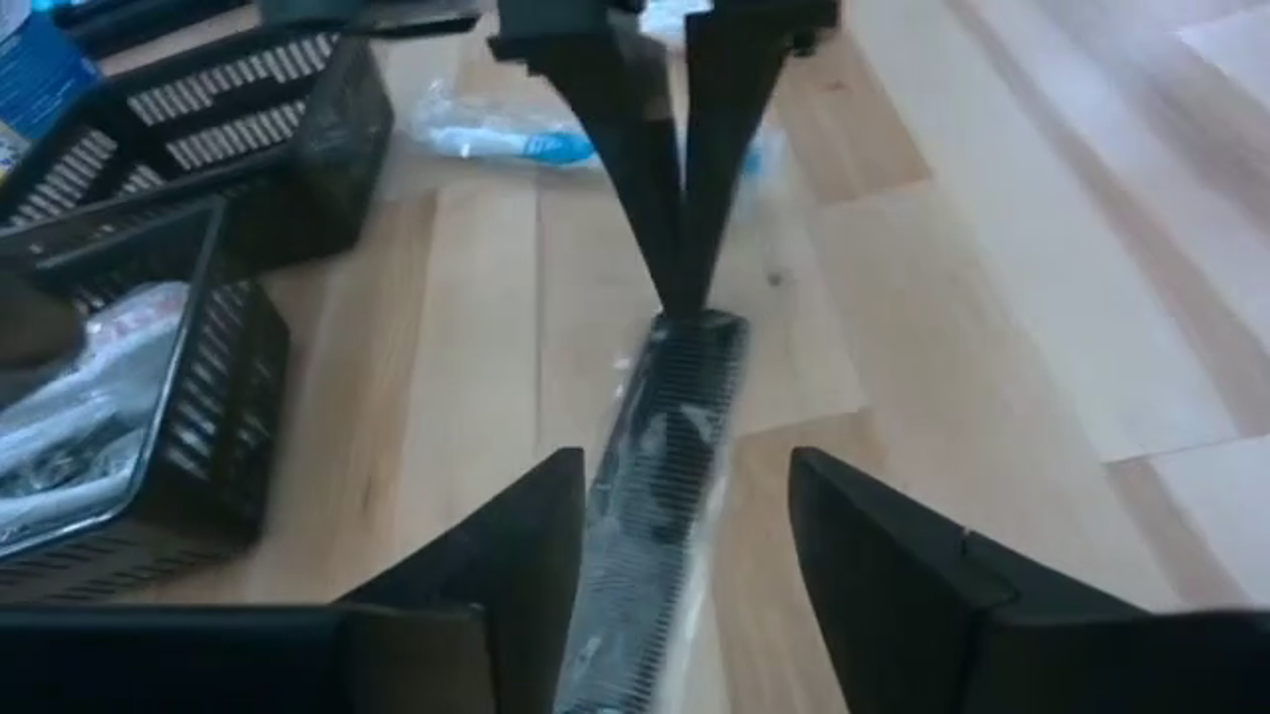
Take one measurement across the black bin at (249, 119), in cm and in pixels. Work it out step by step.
True size ≈ 15.6 cm
Edge pixels: (45, 135), (382, 156)
Size in pixels = √((382 − 45)² + (156 − 135)²) = 338 px
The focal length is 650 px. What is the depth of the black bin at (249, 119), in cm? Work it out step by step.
Depth = focal length × true size ÷ size in pixels = 650 × 15.6 ÷ 338 = 30.0 cm
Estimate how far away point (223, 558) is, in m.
0.193
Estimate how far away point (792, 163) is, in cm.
22.6
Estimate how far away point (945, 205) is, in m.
0.197
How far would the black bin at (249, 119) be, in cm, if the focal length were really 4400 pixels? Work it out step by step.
Depth = focal length × true size ÷ size in pixels = 4400 × 15.6 ÷ 338 = 203.1 cm
